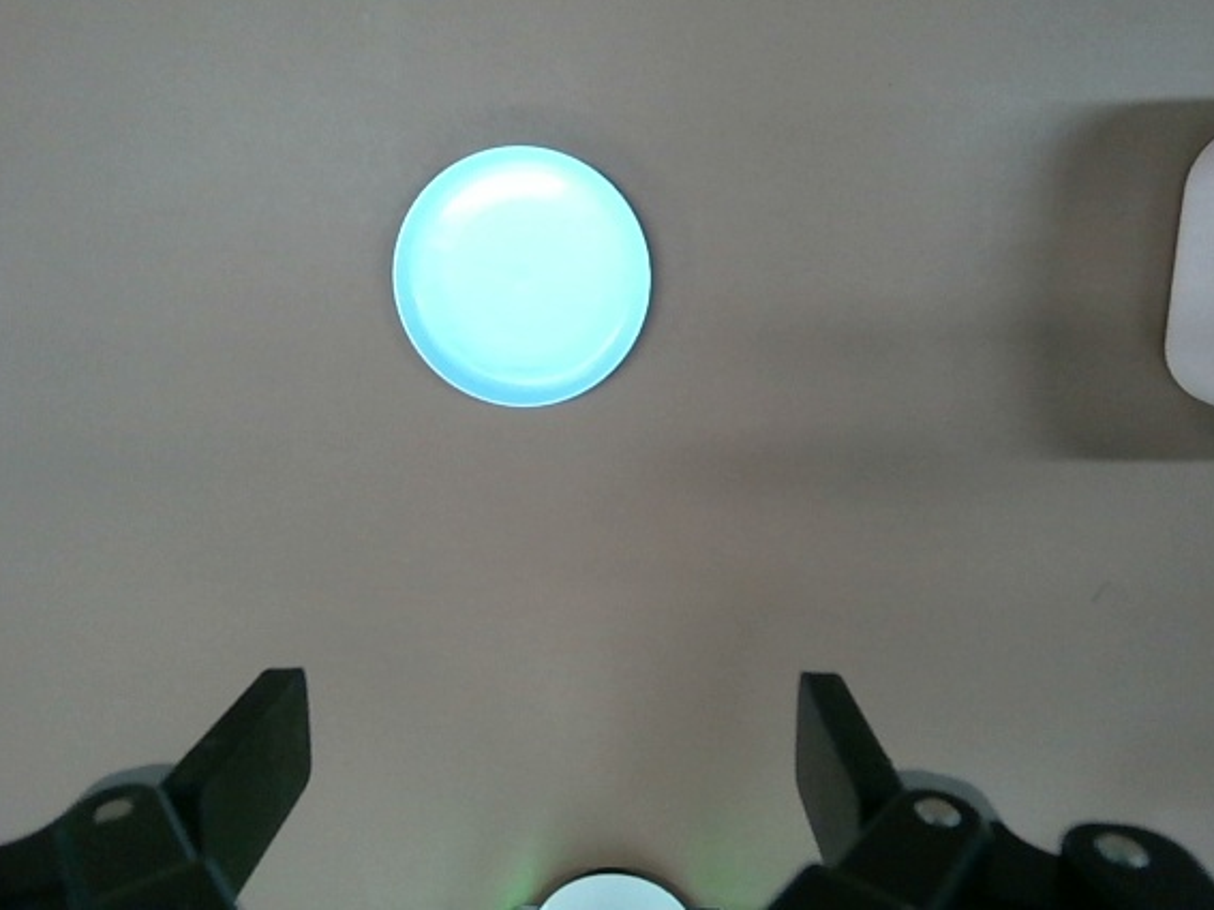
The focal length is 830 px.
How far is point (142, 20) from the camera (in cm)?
58.4
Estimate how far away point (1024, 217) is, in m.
0.586
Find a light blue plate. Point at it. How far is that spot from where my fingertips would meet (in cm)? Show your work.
Where the fingertips would meet: at (552, 719), depth ~ 16.4 cm
Light blue plate: at (523, 255), depth ~ 60.0 cm
Ahead = object depth - fingertip depth = 60.0 - 16.4 = 43.6 cm
Right of the fingertips ~ -4.8 cm
Down from the fingertips ~ -17.0 cm
Straight-line distance = sqrt(ahead**2 + right**2 + down**2) = sqrt(43.6**2 + (-4.8)**2 + (-17.0)**2) = 47.0 cm
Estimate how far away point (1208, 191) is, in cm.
53.6
